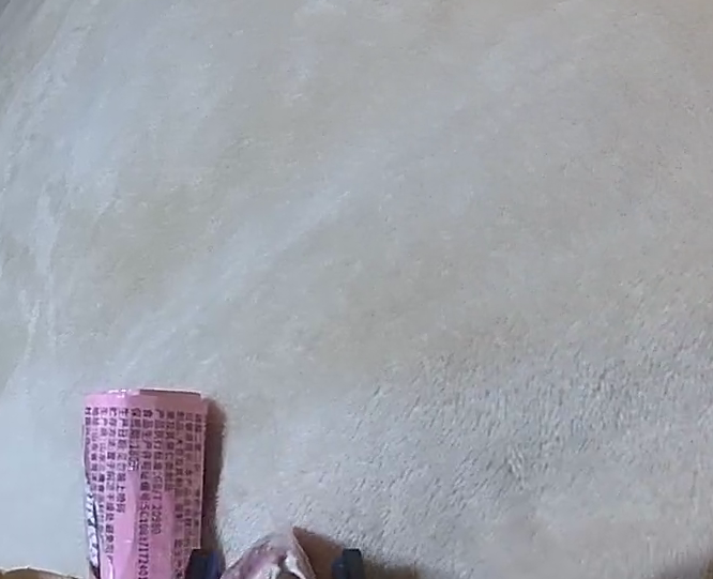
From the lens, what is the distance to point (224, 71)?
254mm

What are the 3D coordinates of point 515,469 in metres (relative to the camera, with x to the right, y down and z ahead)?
(0.032, 0.034, 0.124)

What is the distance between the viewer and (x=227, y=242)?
0.209 metres

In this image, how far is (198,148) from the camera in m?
0.243

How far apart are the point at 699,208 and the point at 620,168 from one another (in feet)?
0.067

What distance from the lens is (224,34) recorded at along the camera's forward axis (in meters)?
0.267

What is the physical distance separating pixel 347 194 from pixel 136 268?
0.101 m

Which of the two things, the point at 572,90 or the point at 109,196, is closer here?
the point at 572,90

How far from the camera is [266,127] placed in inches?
8.61

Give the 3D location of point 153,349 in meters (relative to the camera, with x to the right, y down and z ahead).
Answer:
(-0.069, 0.019, 0.215)

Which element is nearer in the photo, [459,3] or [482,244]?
[482,244]

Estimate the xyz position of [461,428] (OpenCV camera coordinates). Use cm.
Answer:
(2.3, 2.9, 13.5)

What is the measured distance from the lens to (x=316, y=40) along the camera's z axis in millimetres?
221

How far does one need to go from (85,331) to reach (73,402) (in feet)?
0.100

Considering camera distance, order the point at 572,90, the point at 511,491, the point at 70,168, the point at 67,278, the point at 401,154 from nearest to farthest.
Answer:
the point at 511,491 < the point at 572,90 < the point at 401,154 < the point at 67,278 < the point at 70,168

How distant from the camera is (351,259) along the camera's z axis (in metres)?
0.173

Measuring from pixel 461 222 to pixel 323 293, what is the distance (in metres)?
0.043

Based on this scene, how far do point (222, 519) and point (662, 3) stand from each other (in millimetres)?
178

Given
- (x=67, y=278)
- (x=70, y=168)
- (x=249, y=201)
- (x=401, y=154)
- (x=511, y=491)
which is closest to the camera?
(x=511, y=491)

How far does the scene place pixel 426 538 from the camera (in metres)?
0.130

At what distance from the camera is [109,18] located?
39.3 cm

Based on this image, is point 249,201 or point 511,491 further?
point 249,201

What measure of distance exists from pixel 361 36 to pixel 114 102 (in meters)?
0.170
